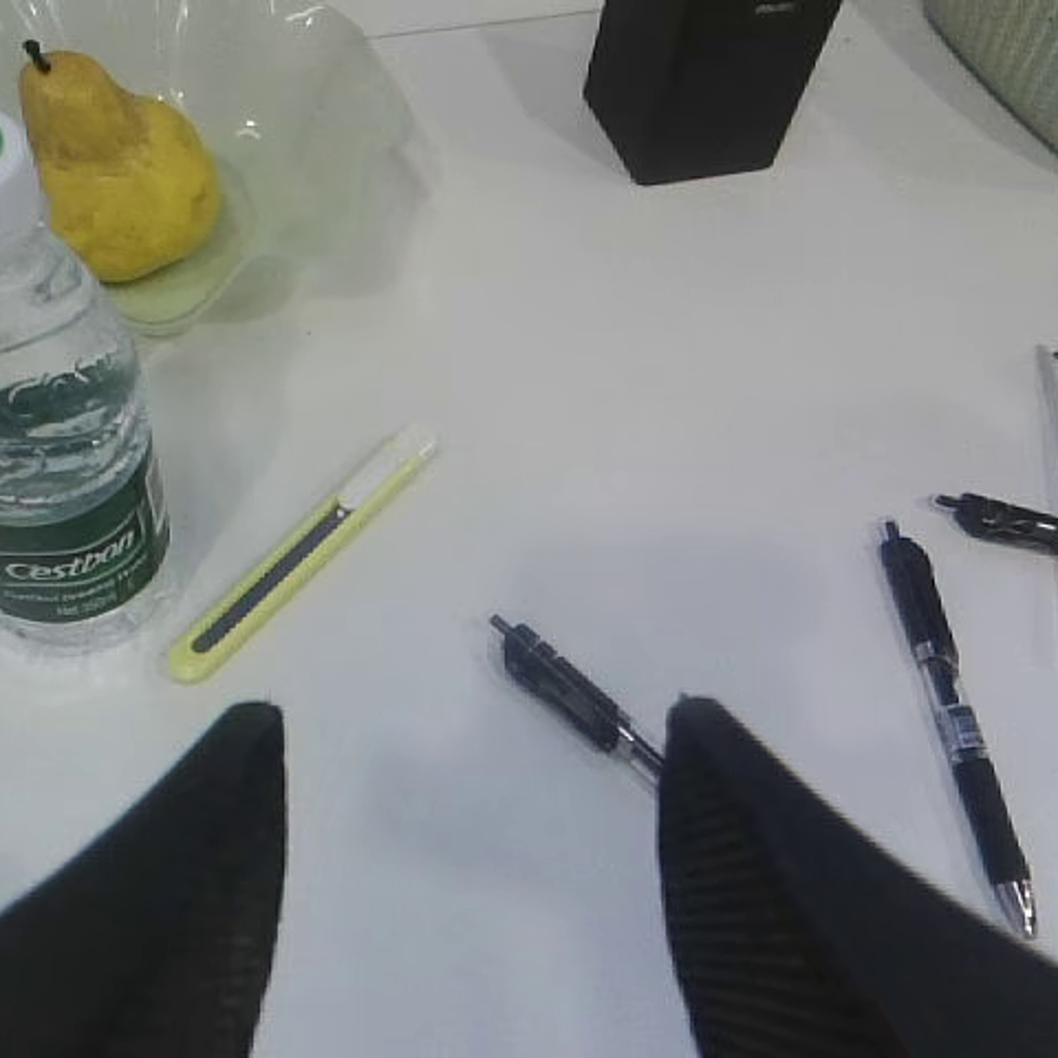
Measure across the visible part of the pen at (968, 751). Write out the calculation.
True size ~ 14.6 cm
Edges: (892, 521), (1031, 937)
Apparent size = sqrt((1031 - 892)**2 + (937 - 521)**2) = 439 px
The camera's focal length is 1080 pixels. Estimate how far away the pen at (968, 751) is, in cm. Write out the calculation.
Distance from the camera = focal length * true size / apparent size = 1080 * 14.6 / 439 = 35.9 cm
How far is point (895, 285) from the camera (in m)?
0.49
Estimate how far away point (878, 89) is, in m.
0.58
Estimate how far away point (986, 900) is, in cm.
33.7
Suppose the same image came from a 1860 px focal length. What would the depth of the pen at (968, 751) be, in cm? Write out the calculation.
Distance from the camera = focal length * true size / apparent size = 1860 * 14.6 / 439 = 61.9 cm
